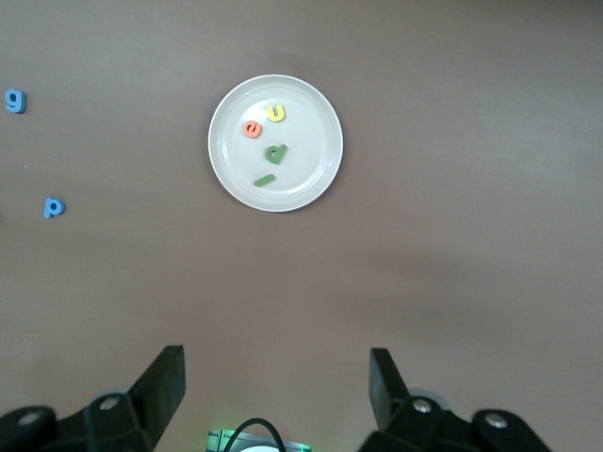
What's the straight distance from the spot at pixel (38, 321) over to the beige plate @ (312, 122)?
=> 58.2 cm.
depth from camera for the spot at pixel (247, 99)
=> 53.9 cm.
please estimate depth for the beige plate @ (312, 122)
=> 54.9 cm.
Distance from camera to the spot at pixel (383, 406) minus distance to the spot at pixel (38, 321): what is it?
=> -50.8 cm.
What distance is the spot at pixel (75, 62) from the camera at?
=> 53.4 cm.
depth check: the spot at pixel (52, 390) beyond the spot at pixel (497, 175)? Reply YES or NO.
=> YES.
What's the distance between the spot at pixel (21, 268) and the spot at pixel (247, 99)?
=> 47.7 cm.
